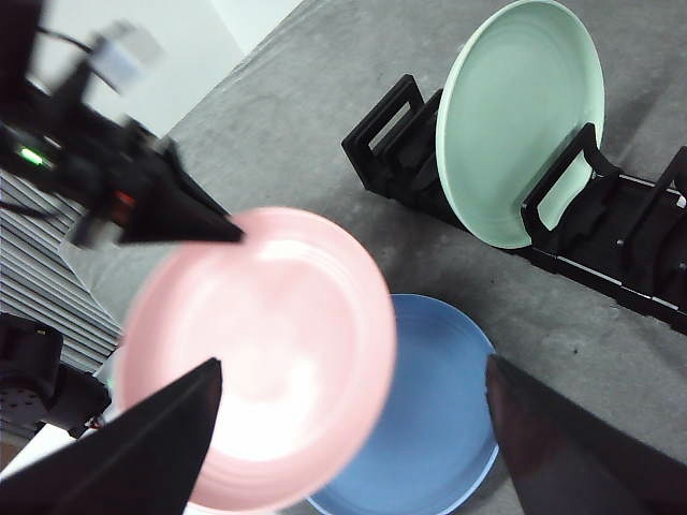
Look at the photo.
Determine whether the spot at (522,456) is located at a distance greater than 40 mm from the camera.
Yep

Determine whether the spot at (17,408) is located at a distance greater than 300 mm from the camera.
Yep

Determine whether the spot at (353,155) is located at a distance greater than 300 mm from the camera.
Yep

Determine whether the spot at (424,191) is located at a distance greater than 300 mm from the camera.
Yep

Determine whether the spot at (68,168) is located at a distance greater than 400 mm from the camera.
Nope

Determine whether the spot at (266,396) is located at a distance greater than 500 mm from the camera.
Nope

